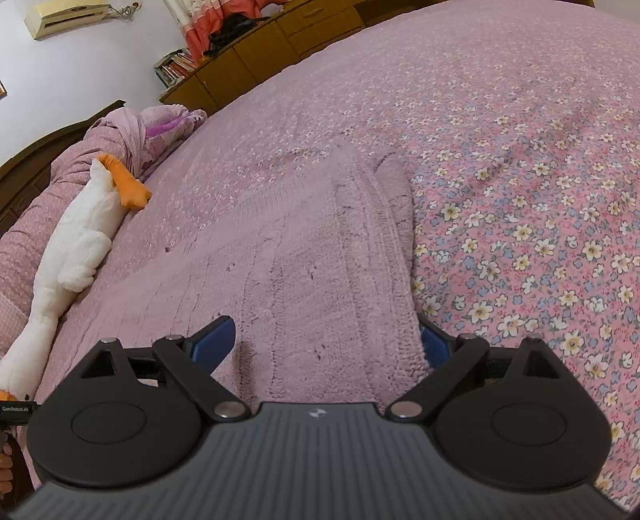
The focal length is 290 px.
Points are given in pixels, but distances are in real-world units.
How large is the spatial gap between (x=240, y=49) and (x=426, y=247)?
2.330 meters

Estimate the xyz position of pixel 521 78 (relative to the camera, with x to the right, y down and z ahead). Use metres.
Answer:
(0.200, -0.171, 0.208)

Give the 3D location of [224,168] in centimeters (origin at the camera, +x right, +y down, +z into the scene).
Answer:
(-16.3, -14.1, 48.3)

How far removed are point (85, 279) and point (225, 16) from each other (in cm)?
228.4

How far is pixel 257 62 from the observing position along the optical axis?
1877 mm

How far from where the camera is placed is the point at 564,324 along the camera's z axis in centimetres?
9.1

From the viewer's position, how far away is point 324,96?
18.22 inches

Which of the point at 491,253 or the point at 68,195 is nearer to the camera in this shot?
the point at 491,253

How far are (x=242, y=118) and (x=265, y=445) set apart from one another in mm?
827

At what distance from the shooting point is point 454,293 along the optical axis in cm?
13.1

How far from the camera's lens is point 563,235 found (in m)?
0.113

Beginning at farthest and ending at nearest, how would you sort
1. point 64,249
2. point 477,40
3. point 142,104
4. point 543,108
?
1. point 142,104
2. point 64,249
3. point 477,40
4. point 543,108

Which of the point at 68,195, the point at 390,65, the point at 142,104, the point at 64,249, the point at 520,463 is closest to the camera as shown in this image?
the point at 520,463

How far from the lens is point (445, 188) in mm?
176

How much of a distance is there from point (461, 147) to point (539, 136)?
63 millimetres

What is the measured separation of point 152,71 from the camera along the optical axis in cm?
205.1

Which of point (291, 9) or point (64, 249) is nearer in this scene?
point (64, 249)

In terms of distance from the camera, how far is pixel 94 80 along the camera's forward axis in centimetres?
145.7

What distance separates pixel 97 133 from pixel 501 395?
146.0 cm

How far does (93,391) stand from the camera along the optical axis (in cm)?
5.0

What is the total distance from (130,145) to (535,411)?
54.46 inches

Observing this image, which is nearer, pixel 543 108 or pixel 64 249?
pixel 543 108

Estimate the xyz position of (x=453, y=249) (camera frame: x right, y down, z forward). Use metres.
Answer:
(0.071, 0.000, 0.147)
